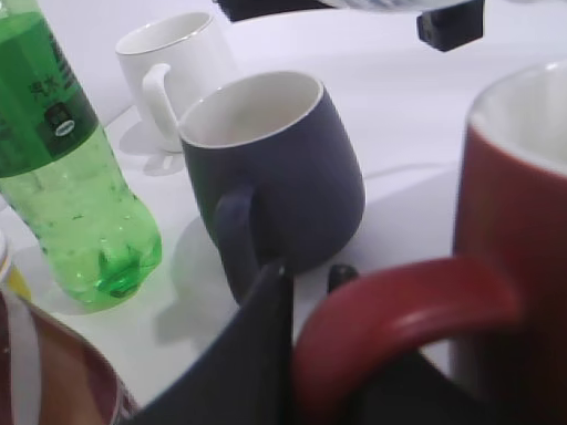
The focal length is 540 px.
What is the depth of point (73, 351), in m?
0.160
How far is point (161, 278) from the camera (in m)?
0.311
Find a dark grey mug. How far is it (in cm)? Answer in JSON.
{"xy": [280, 177], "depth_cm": 25.0}
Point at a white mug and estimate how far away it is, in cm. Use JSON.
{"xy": [169, 76], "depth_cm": 40.4}
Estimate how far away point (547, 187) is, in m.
0.067
